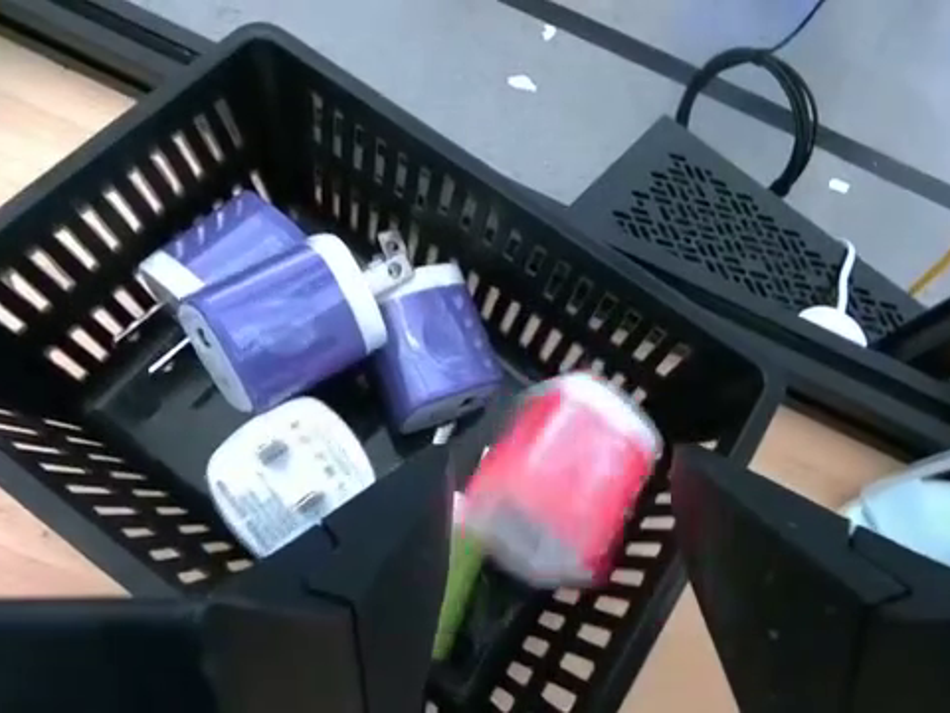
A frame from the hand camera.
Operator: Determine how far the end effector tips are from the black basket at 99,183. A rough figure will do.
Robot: approximately 12 cm
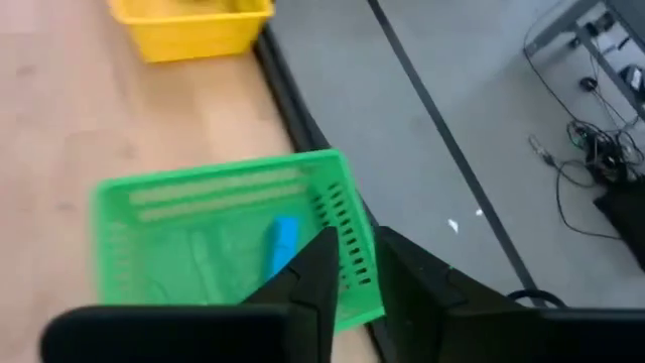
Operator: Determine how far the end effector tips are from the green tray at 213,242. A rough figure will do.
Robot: approximately 14 cm
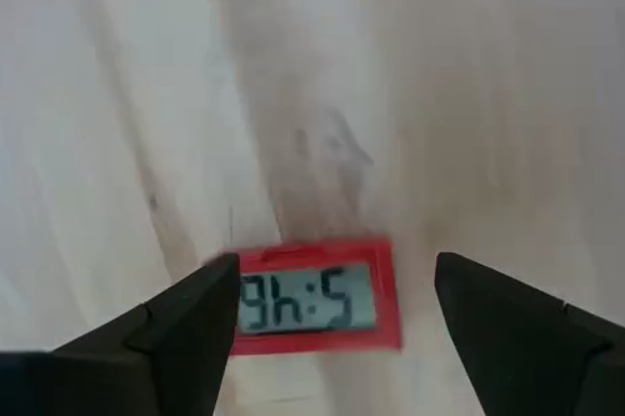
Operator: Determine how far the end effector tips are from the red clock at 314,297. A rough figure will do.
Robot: approximately 3 cm
